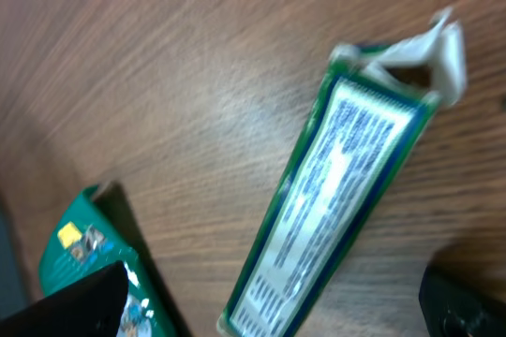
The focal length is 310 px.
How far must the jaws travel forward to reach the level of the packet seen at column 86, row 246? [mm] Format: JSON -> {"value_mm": 85}
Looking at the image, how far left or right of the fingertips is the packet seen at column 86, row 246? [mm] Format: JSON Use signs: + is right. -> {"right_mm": -123}
